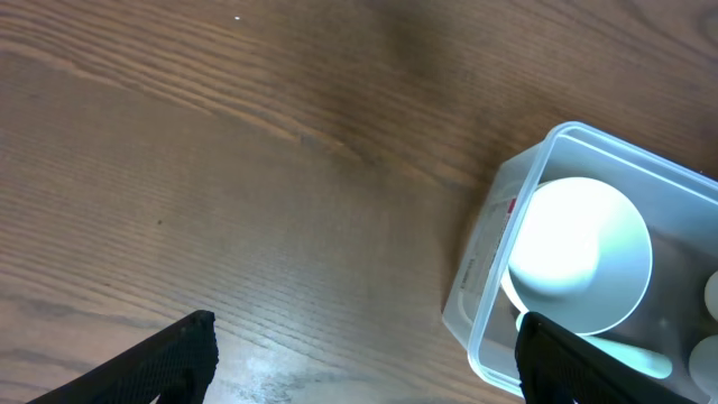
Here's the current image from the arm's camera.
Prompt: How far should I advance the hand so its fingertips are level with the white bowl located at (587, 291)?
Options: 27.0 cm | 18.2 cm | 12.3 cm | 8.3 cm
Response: 18.2 cm

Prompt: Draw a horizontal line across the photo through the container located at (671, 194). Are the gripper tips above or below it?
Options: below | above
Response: below

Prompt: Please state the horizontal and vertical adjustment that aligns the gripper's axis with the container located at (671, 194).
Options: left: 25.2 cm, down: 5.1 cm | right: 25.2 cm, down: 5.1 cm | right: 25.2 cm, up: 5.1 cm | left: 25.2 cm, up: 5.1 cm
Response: right: 25.2 cm, down: 5.1 cm

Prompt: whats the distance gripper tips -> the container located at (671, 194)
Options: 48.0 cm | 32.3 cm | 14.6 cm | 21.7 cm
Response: 32.3 cm

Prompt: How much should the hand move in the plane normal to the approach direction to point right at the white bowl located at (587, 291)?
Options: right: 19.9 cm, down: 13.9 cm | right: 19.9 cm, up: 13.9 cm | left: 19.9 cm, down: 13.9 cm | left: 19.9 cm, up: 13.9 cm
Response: right: 19.9 cm, down: 13.9 cm

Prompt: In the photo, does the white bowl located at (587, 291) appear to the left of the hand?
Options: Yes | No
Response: No

